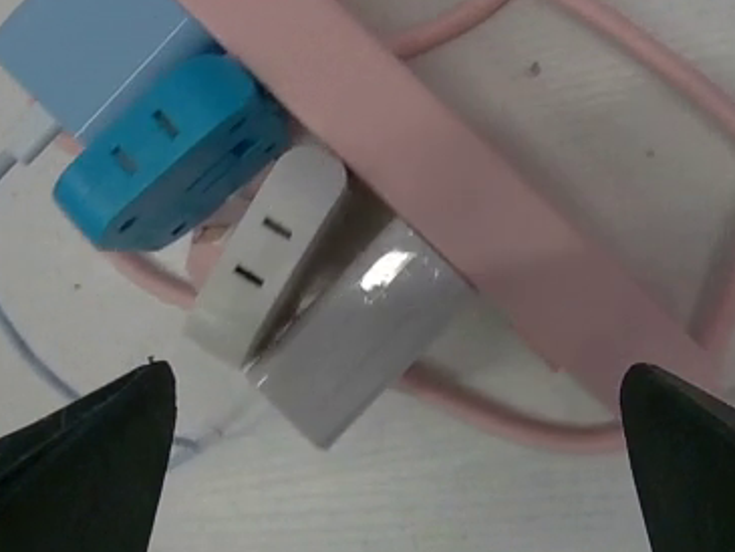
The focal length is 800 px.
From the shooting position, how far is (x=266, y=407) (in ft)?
0.888

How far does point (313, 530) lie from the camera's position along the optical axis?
0.273 meters

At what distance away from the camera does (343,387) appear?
0.614ft

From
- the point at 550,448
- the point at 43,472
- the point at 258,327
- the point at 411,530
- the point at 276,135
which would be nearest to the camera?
the point at 43,472

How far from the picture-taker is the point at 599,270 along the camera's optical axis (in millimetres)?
182

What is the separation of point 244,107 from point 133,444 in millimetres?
84

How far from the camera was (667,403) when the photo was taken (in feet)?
0.413

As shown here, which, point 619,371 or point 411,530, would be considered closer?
point 619,371

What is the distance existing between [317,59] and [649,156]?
3.85 inches

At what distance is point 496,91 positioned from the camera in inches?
8.94

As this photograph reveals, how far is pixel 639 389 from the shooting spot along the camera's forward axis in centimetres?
14.0

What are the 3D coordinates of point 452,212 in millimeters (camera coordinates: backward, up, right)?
(-181, 14, 19)

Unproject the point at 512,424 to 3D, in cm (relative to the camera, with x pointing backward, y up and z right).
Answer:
(-24.0, -4.5, 4.4)

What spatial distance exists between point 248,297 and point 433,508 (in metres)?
0.117

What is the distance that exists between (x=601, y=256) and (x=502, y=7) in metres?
0.083

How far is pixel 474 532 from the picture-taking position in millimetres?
254

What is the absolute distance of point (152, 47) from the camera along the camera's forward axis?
182 mm

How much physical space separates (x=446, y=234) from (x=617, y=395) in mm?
55

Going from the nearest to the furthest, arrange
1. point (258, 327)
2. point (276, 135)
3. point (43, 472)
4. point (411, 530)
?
point (43, 472) < point (258, 327) < point (276, 135) < point (411, 530)

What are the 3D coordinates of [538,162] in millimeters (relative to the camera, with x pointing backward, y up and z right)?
(-227, 33, 49)

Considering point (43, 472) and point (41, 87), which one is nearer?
point (43, 472)

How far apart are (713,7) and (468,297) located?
10.4 centimetres

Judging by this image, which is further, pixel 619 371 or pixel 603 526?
pixel 603 526
